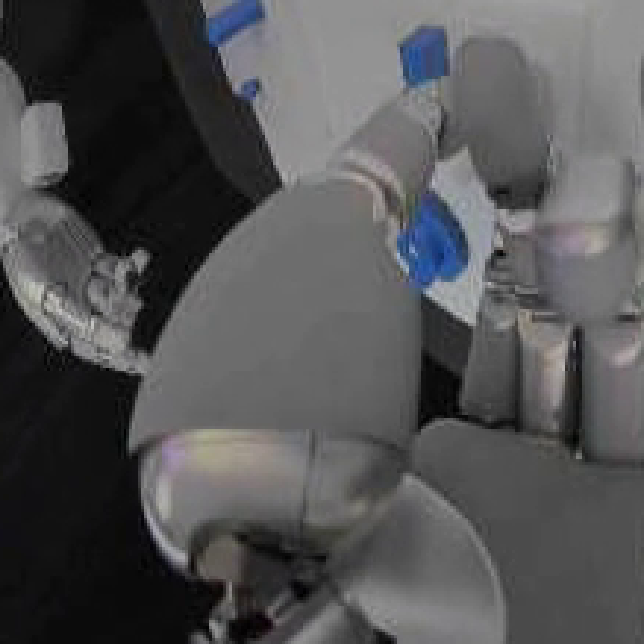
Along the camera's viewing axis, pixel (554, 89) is 10.8 cm out.
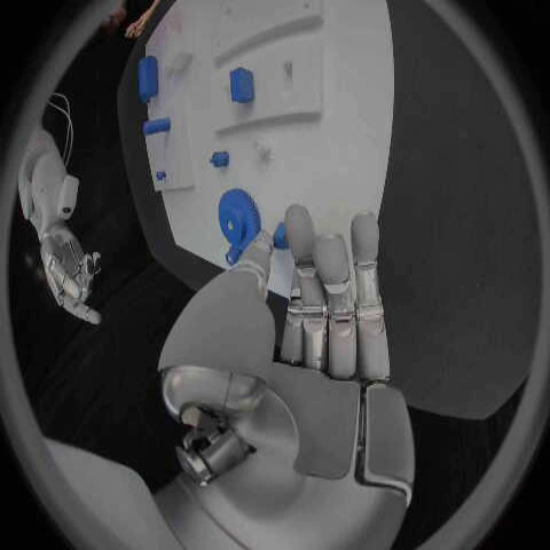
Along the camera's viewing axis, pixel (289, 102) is 9.0 cm out.
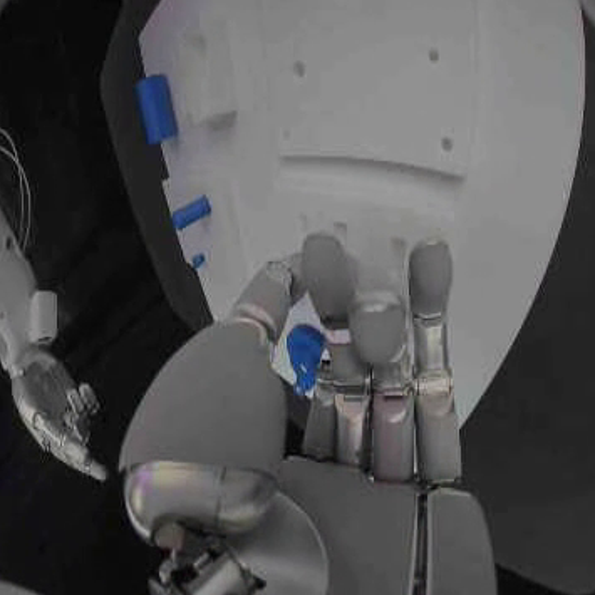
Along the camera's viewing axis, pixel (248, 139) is 15.9 cm out.
